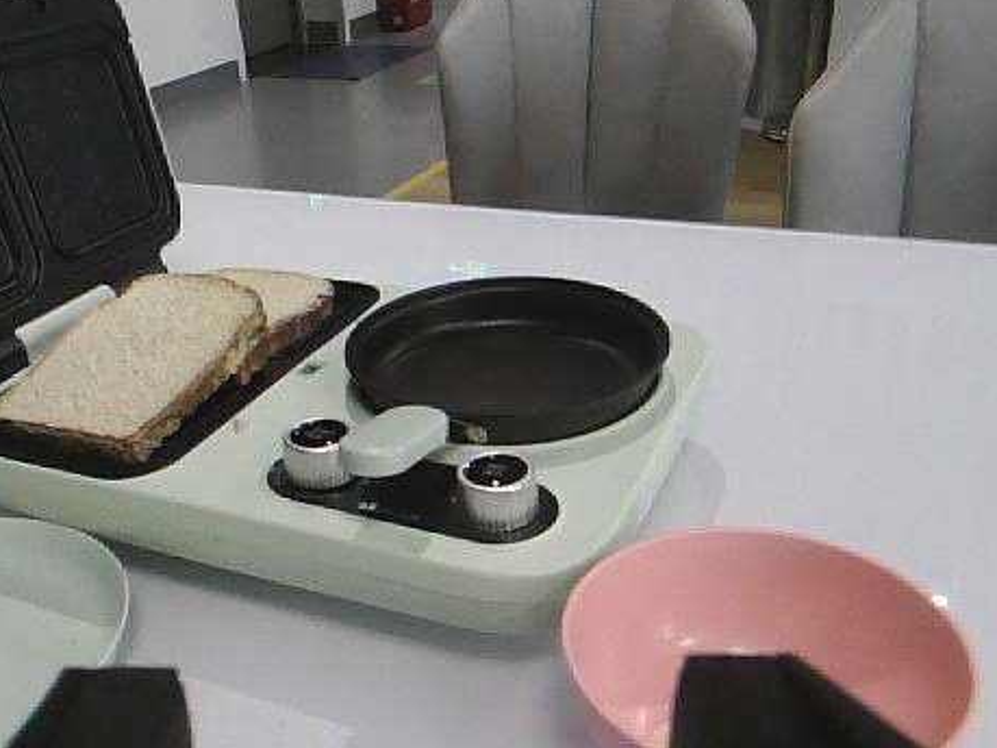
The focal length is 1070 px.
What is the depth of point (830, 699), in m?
0.097
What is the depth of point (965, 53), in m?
1.168
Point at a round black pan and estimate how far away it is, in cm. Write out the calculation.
Pixel: (528, 357)
Edge pixels: (346, 359), (663, 359)
Apparent size = 663 - 346 = 317 px
Physical size ≈ 15.7 cm
Distance from the camera = focal length · physical size / apparent size = 1070 · 15.7 / 317 = 53.0 cm
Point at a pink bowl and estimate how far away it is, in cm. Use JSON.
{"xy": [717, 590], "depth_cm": 41.5}
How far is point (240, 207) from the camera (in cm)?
104.1
